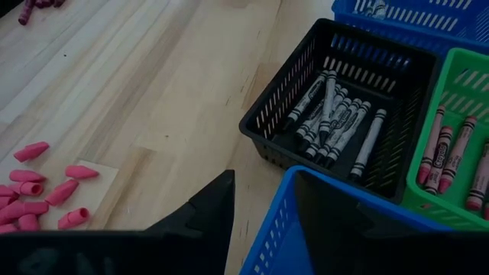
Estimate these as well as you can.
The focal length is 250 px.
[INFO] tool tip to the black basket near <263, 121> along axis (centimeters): 10
